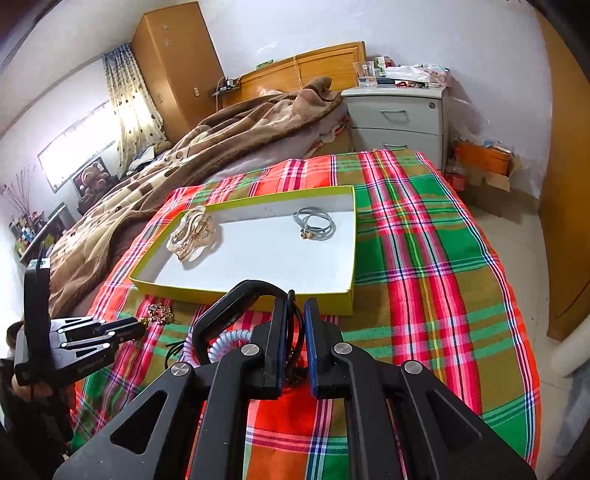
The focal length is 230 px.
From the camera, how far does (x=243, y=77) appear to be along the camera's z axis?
1467 mm

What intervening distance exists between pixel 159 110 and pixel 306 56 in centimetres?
179.0

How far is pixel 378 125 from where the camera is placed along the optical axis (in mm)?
749

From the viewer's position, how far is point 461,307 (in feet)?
0.473

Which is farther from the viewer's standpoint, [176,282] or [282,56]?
[282,56]

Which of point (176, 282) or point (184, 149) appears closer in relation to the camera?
point (176, 282)

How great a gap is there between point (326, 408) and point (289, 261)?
14.7 centimetres

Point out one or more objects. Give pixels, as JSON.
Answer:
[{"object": "bracelet", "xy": [295, 332]}, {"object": "black headband-like hoop", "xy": [236, 299]}]

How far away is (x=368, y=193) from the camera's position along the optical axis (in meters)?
0.294

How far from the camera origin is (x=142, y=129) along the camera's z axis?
74.74 inches

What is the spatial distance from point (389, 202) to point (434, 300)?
5.68 inches

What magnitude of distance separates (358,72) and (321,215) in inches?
32.66

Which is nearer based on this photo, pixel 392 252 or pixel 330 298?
pixel 330 298

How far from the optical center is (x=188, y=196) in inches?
18.23

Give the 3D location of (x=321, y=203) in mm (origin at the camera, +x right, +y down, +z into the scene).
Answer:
(34, -55, 277)

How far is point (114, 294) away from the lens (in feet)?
0.917

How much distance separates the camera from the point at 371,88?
692mm

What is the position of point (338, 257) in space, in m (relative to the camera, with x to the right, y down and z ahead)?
(0.044, 0.010, 0.221)
